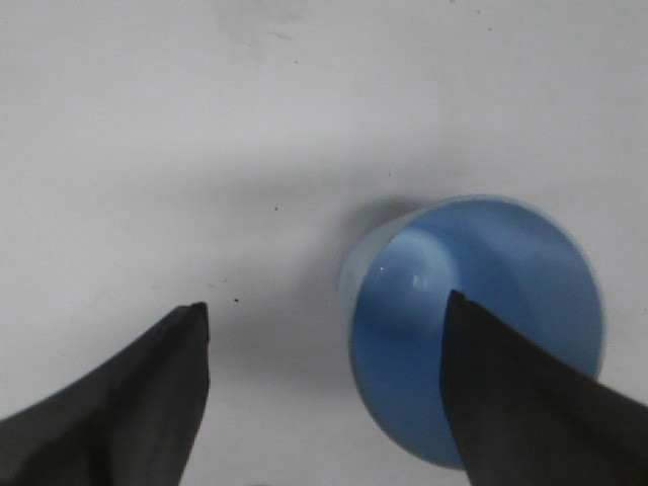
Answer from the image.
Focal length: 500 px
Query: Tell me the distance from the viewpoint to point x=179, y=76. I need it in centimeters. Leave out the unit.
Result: 20.6
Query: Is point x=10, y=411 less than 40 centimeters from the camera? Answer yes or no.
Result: Yes.
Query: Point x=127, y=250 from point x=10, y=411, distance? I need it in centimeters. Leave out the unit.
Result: 7.7
